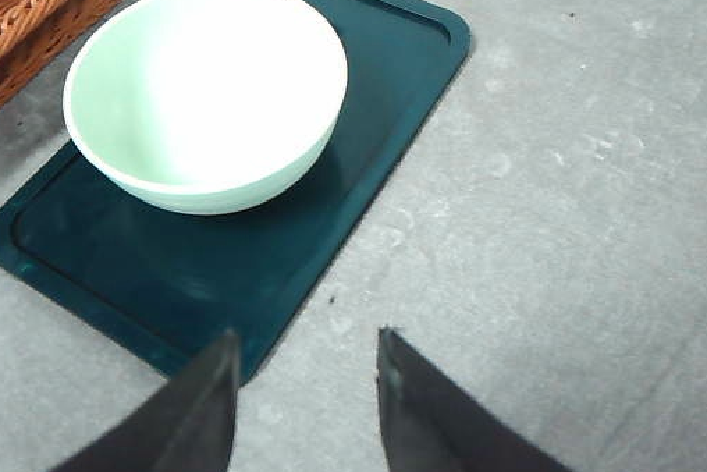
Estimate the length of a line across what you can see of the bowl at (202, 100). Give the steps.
True size: about 13.0 cm
Edges: (79, 51), (330, 135)
Size in pixels = sqrt((330 - 79)^2 + (135 - 51)^2) = 265 px
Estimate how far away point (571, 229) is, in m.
0.31
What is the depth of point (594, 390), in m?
0.27
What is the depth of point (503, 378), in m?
0.28
